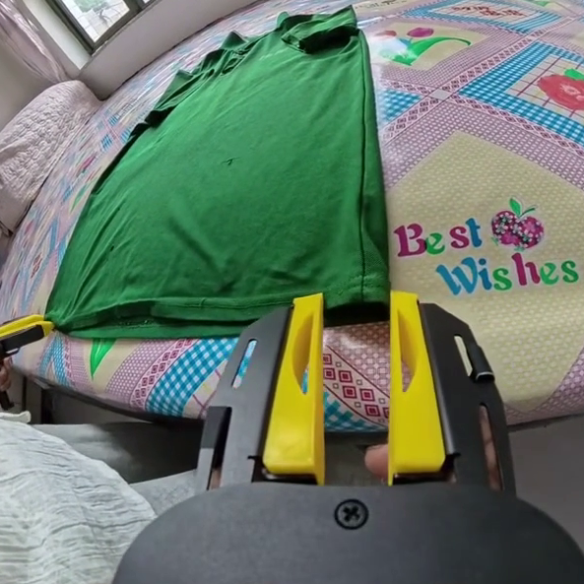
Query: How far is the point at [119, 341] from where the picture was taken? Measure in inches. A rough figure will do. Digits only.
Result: 13
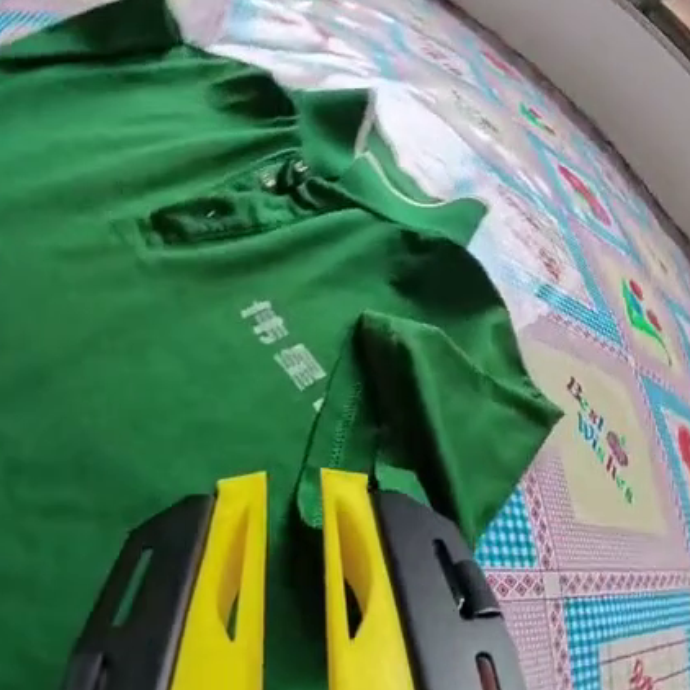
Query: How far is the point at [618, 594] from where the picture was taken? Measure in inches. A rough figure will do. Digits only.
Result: 13
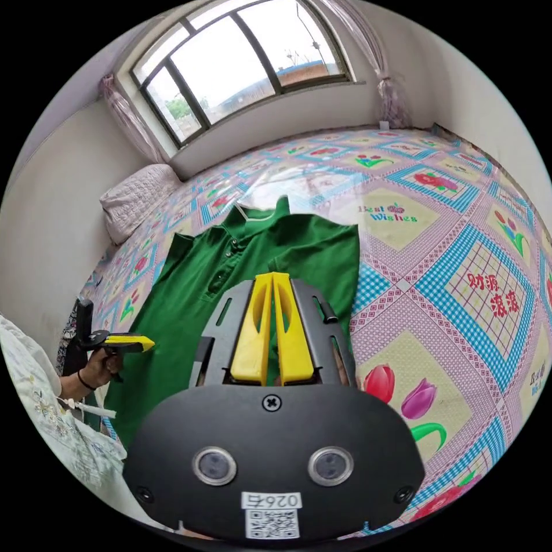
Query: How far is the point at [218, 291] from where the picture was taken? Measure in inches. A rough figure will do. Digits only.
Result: 13
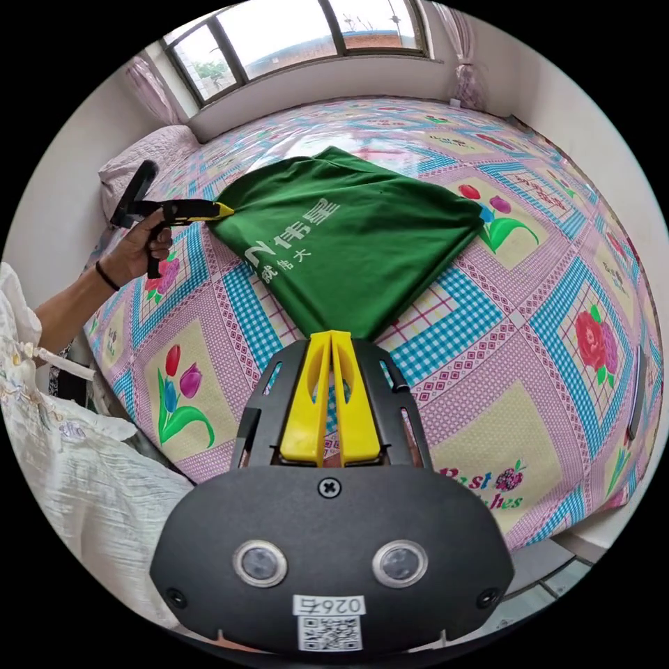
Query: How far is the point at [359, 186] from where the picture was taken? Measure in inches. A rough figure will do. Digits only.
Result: 11
